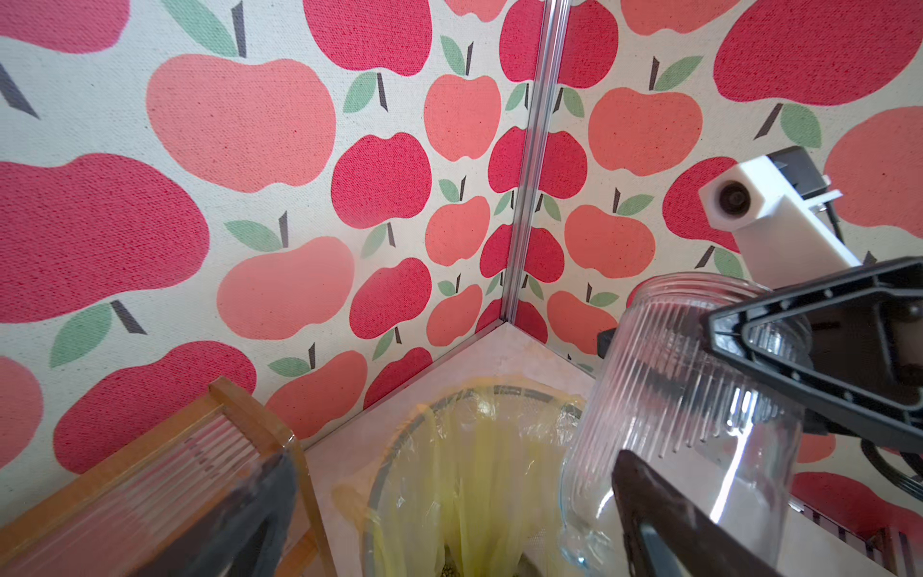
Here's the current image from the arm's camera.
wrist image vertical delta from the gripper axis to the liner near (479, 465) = 0.21 meters down.
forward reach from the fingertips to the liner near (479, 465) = 0.15 meters.
